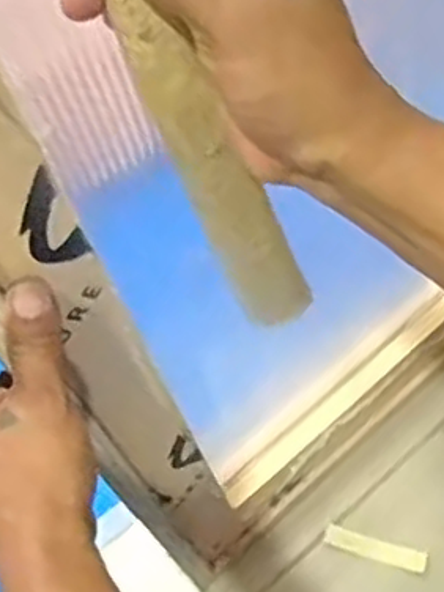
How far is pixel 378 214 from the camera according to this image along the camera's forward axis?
351 millimetres

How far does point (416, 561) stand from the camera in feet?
2.84

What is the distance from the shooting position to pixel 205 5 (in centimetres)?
31.9

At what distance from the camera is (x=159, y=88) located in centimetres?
38.2

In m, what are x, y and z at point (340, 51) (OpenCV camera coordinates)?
(0.044, -0.088, 0.326)

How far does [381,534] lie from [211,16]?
2.305ft

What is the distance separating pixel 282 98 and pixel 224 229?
123 mm

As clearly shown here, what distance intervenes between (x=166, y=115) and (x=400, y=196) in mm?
113

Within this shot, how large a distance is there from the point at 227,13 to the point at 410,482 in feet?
2.30

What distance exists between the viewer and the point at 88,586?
0.39m

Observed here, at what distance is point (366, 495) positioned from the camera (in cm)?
91.7

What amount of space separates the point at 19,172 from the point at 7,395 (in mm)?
102

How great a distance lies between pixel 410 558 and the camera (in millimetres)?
868

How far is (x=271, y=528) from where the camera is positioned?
0.92 metres

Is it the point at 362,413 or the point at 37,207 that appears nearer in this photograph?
the point at 37,207

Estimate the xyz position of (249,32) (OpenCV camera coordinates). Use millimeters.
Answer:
(11, -91, 318)

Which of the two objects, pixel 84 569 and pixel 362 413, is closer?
pixel 84 569

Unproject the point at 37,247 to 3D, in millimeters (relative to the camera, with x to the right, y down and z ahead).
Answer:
(-87, -22, 439)

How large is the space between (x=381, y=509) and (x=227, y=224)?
56.9 cm

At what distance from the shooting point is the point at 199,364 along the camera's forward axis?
3.328 ft
